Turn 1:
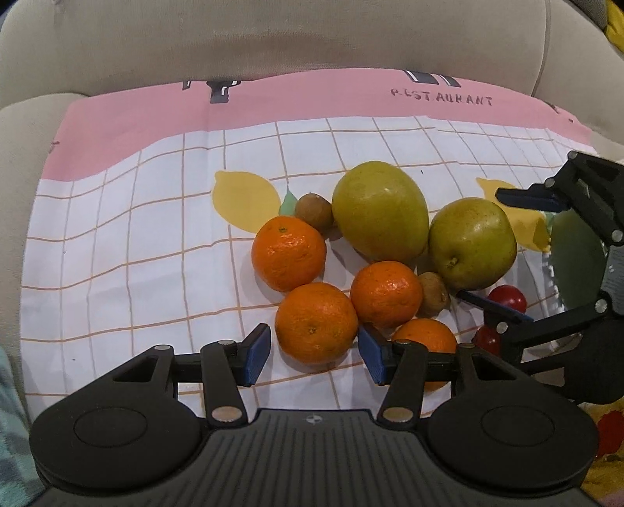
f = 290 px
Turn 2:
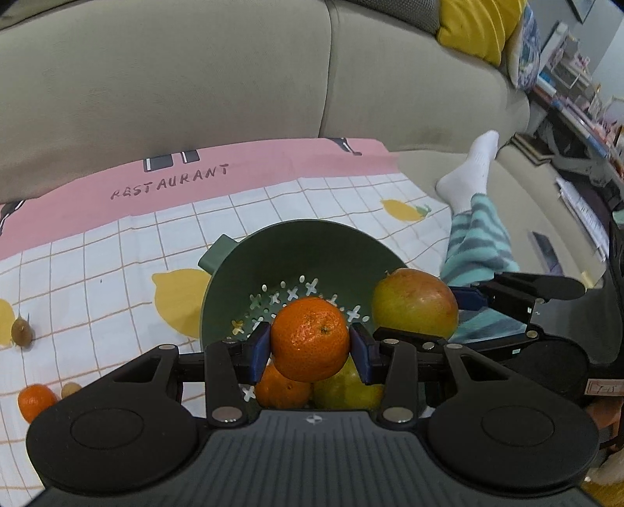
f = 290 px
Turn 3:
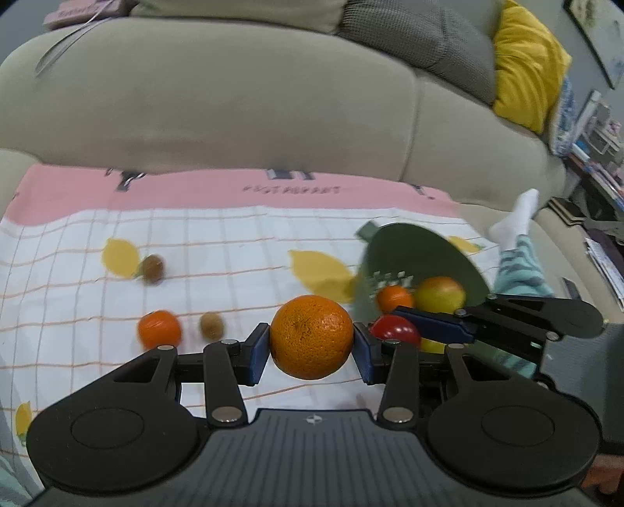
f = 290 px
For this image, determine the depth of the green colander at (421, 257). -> 36.9 cm
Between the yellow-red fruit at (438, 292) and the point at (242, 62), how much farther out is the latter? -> 7.0 cm
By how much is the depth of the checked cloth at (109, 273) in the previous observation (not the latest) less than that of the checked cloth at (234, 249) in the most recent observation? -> 9.6 cm
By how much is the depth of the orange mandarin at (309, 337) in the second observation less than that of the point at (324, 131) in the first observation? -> 11.6 cm
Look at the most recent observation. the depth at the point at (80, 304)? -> 23.2 cm
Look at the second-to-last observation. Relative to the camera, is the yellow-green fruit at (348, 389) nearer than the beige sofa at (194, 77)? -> yes
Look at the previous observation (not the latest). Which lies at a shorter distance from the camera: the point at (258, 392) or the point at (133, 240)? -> the point at (258, 392)
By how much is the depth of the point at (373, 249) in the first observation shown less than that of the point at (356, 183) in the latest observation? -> 35.9 cm
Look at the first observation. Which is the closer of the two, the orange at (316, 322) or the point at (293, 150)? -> the orange at (316, 322)
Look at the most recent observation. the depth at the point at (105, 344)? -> 21.7 cm
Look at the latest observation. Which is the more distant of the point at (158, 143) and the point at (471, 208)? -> the point at (471, 208)
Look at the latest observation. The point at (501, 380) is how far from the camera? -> 6.7 cm
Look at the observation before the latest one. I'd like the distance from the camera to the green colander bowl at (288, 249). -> 26.2 cm
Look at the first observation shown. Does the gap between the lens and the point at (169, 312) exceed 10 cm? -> yes
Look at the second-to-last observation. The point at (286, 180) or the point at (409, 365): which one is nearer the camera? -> the point at (409, 365)
